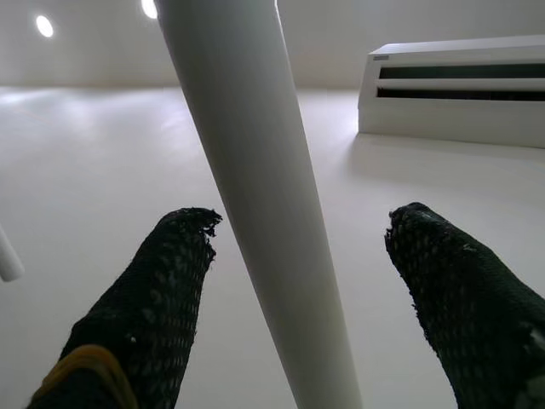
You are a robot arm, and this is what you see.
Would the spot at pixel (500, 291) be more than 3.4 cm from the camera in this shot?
yes
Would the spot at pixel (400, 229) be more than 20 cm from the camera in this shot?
no
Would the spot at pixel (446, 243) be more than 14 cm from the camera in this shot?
no
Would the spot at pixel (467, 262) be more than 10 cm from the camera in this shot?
no
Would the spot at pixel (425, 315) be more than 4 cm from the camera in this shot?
yes
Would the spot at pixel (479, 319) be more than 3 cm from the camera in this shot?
yes
